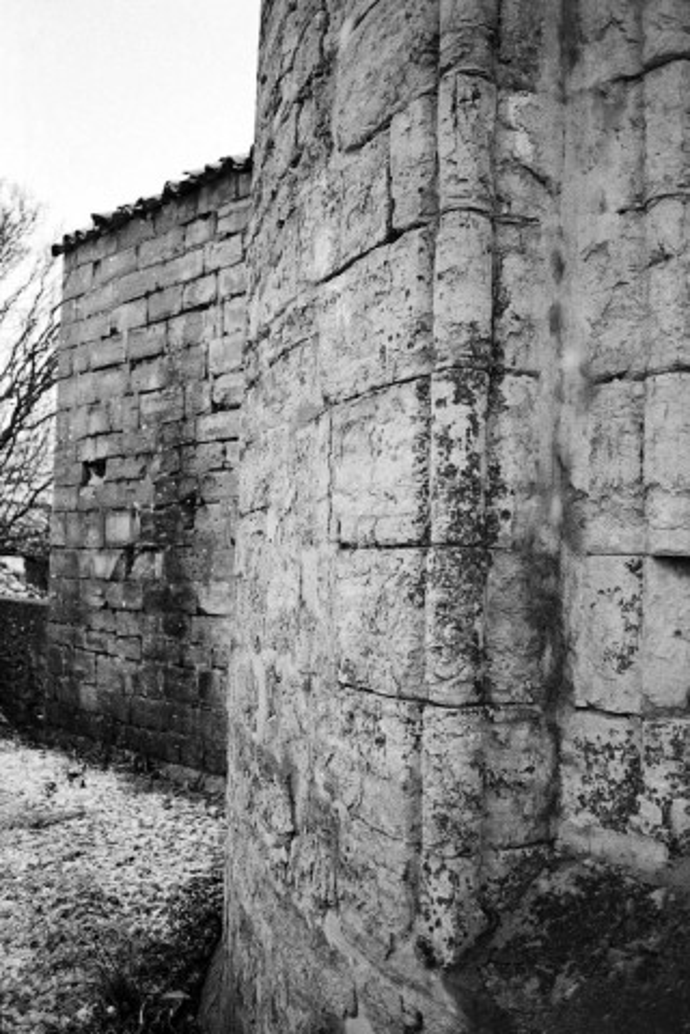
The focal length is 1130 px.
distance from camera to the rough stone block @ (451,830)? 1.90 m
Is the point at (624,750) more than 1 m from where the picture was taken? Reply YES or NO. YES
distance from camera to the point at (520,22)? 1.95 m
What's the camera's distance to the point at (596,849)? 1.93 m
